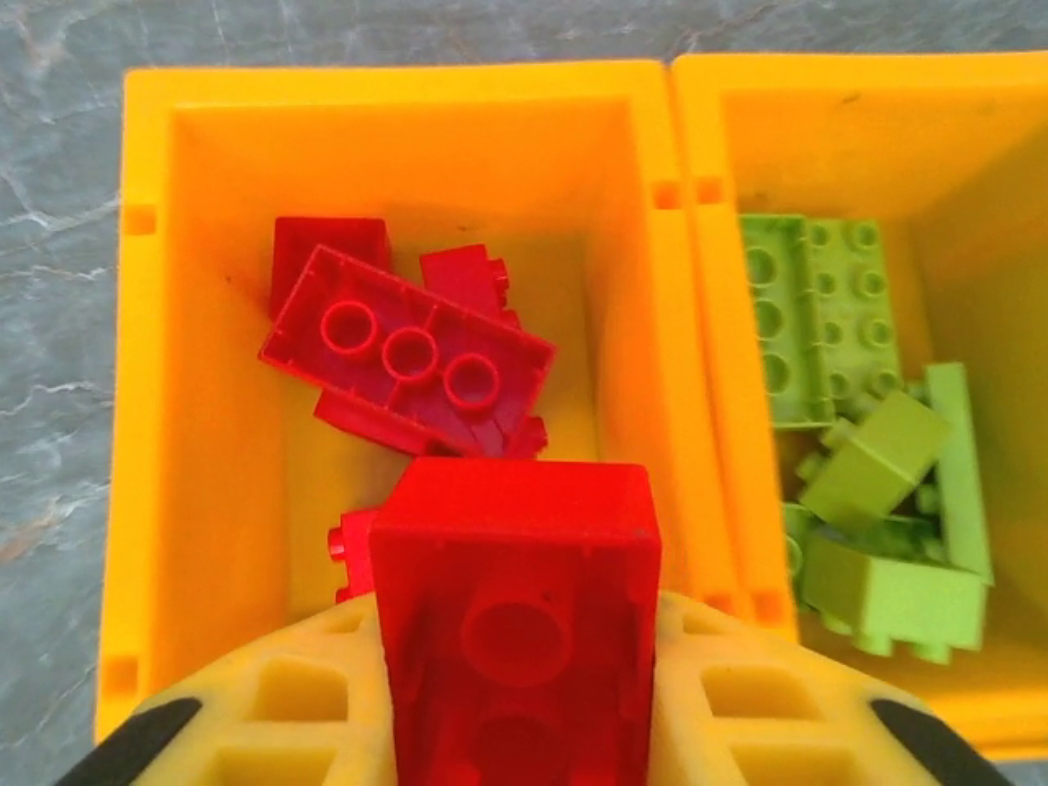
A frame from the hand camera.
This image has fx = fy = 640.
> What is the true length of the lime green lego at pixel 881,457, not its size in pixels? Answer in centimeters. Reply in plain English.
The physical length of the lime green lego at pixel 881,457 comes to roughly 4.3 centimetres.
